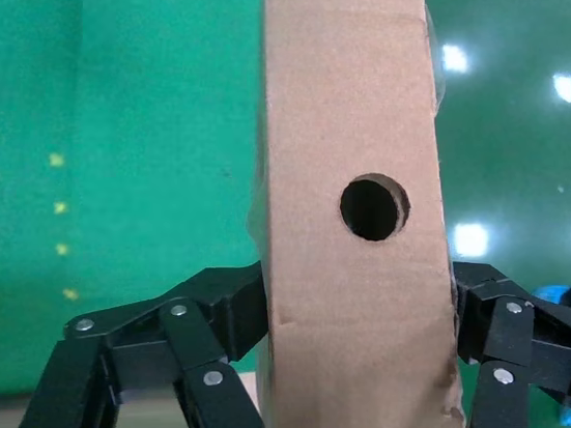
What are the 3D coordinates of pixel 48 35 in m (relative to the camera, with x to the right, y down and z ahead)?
(-0.286, -0.216, 0.583)

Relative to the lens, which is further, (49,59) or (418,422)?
(49,59)

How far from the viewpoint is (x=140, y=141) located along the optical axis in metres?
0.587

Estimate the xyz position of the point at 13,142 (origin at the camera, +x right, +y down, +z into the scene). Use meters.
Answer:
(-0.308, -0.081, 0.545)

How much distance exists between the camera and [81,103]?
577 mm

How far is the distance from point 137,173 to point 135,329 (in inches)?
19.57

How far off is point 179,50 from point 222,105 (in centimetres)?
9.1

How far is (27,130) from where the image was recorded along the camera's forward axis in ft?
1.812

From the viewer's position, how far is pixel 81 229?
54.6cm

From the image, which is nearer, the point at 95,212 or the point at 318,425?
the point at 318,425

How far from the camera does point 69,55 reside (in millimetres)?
585

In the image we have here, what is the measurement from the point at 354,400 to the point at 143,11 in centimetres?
63.4

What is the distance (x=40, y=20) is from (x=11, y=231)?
0.860 ft

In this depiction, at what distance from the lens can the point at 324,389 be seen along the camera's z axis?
4.49 inches

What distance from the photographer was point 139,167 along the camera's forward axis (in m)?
0.579

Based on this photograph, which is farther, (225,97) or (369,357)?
(225,97)

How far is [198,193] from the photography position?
23.33 inches

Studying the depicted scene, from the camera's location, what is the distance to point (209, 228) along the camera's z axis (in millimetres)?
587

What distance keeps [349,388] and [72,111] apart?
1.829ft

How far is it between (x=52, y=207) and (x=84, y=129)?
10.3 cm

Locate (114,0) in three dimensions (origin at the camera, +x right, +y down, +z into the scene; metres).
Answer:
(-0.220, -0.277, 0.616)
